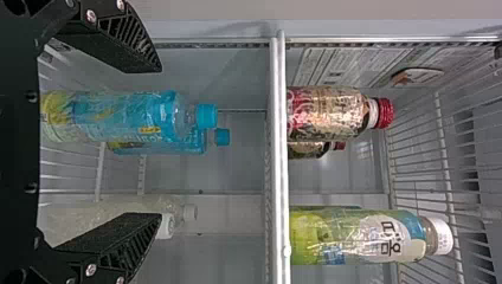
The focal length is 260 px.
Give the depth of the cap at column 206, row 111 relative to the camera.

30.5 centimeters

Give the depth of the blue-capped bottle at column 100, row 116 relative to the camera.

29.4 centimeters

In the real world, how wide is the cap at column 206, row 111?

2.4 centimeters

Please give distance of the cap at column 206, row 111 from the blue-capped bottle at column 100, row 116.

12.2 centimeters

